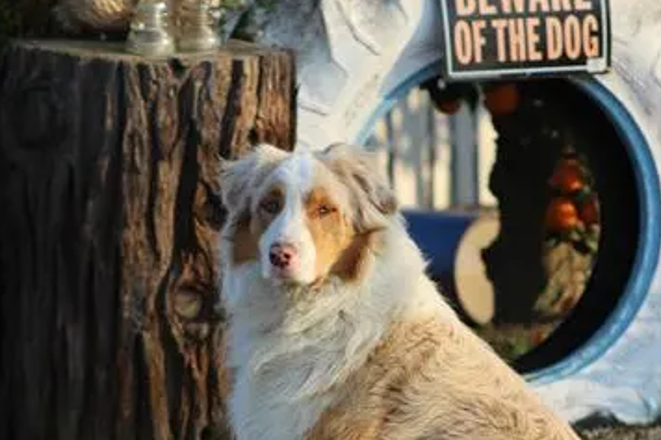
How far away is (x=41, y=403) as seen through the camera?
12.6 meters

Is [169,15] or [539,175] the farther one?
[539,175]

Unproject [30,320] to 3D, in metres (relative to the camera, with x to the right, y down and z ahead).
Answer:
(-1.03, 0.34, 12.53)

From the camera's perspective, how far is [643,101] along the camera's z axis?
1407 centimetres

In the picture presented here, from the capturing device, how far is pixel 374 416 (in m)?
8.12

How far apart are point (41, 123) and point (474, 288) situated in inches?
201

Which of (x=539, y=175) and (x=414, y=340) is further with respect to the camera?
(x=539, y=175)

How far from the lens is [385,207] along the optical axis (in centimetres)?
834

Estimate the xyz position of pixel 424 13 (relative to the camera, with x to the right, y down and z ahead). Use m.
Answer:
(0.35, -0.76, 13.47)

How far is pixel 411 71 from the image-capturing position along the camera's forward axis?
13.5 metres

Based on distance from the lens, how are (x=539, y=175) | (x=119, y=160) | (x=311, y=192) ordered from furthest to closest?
(x=539, y=175) > (x=119, y=160) > (x=311, y=192)

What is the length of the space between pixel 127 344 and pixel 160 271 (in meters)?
0.27

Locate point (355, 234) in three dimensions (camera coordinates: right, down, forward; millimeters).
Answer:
(57, 34, 8305)

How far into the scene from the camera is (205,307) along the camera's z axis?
1235 centimetres

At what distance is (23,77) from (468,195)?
35.4 feet

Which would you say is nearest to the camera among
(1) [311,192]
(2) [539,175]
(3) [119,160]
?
(1) [311,192]

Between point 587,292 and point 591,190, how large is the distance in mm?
1882

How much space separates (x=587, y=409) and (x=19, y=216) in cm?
240

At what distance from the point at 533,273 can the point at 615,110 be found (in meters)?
3.19

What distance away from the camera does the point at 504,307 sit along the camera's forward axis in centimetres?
1722

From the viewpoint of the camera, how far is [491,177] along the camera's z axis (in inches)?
676

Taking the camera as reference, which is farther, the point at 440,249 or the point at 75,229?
the point at 440,249

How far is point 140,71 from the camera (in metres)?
12.2
